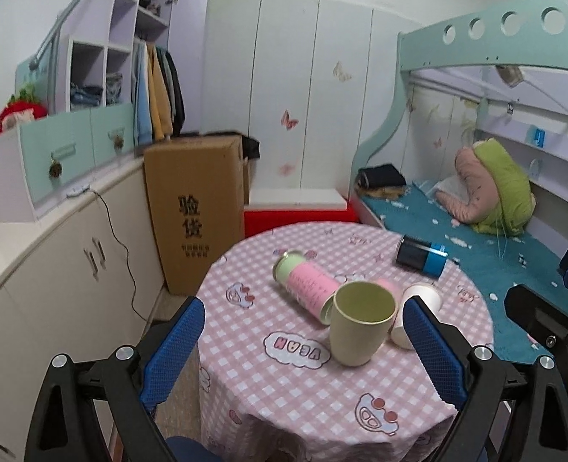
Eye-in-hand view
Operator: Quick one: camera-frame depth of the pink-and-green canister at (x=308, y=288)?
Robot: 392 mm
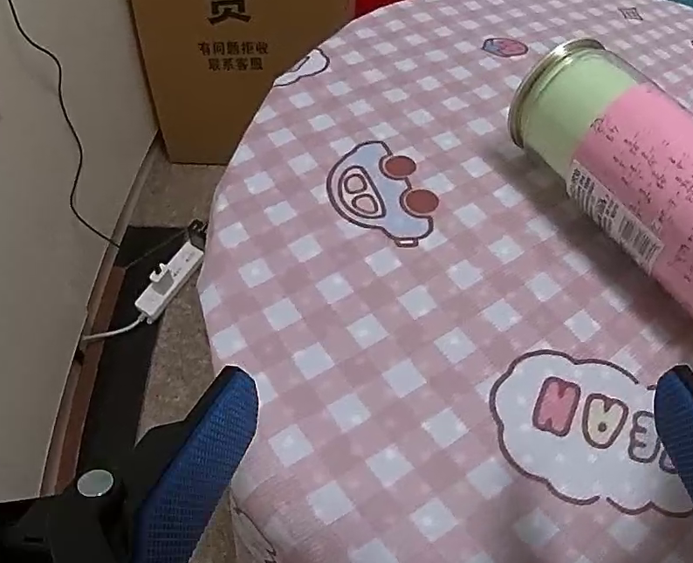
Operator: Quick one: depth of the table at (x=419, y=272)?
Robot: 223 mm
